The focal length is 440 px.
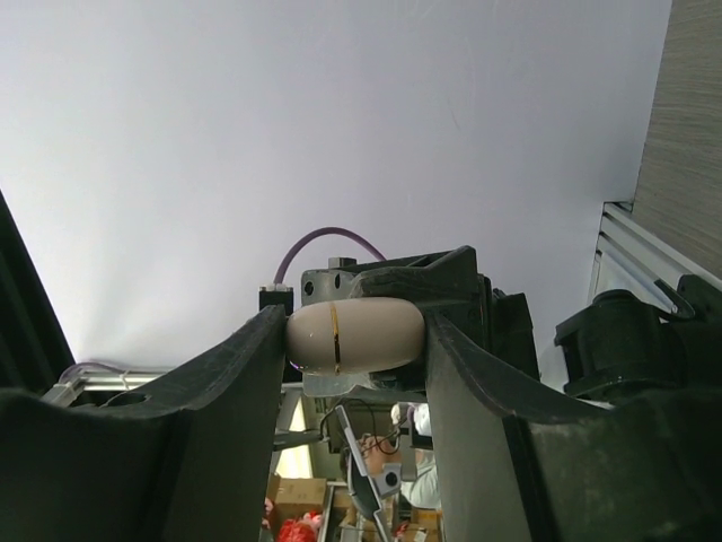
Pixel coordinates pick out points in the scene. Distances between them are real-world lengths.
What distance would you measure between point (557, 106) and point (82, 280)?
0.797 m

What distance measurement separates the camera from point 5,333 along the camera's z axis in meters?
1.209

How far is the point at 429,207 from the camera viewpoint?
65.0cm

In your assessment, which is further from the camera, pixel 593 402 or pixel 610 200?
pixel 610 200

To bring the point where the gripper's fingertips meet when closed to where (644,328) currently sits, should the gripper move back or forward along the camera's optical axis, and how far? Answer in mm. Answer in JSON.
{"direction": "forward", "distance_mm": 186}

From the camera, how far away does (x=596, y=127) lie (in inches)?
22.92

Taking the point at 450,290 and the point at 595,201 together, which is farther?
the point at 595,201

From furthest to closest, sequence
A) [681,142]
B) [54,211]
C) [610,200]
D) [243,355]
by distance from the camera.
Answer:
1. [54,211]
2. [610,200]
3. [681,142]
4. [243,355]

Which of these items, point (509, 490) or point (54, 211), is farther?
point (54, 211)

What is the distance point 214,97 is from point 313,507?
2588mm

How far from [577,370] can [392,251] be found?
1.201 ft

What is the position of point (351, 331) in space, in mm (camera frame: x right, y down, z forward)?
(-3, 17, 125)

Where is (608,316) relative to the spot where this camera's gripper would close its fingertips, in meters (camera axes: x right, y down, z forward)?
(0.199, 0.019, 0.200)

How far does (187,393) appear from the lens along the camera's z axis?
0.255 ft

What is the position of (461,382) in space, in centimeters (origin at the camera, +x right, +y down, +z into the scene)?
(1.9, 2.2, 8.6)

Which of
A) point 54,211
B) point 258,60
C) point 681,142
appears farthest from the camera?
point 54,211

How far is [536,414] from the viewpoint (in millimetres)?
63

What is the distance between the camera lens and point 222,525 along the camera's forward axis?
8.2 centimetres

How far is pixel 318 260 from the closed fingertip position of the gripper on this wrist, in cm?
55.1

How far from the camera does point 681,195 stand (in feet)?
1.487

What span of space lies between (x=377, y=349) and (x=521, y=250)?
59.1 centimetres

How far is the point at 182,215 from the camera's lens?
0.688m

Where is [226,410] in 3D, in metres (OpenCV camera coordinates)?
(-0.025, 0.025, 0.079)

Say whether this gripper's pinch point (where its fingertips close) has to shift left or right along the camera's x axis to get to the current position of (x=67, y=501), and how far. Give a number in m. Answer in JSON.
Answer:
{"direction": "left", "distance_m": 0.026}

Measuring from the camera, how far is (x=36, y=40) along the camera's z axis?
594mm

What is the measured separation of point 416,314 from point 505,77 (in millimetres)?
534

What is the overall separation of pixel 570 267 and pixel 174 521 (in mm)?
698
